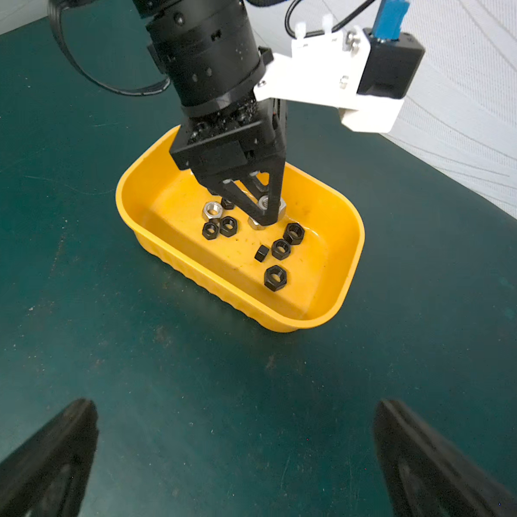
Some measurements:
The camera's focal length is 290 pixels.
distance gripper fingertips→the larger black nut at pixel x=280, y=248?
a. 7.9 in b. 11.1 in
Answer:
b.
left or right for the silver nut at pixel x=211, y=212
a. right b. left
Answer:
b.
How far forward along the gripper's pointing direction does the silver nut at pixel x=211, y=212 sit relative to the gripper's fingertips?
a. 20.0 in b. 11.6 in
Answer:
b.
